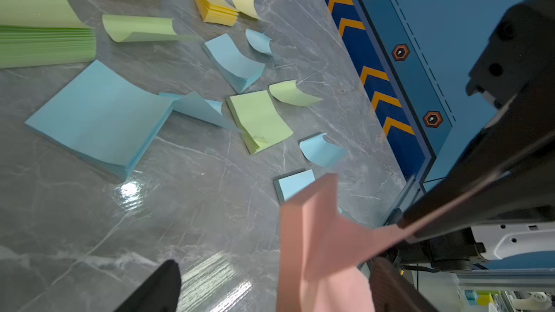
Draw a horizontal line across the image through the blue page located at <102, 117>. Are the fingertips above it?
no
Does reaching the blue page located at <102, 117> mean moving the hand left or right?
left
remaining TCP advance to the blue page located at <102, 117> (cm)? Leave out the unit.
13
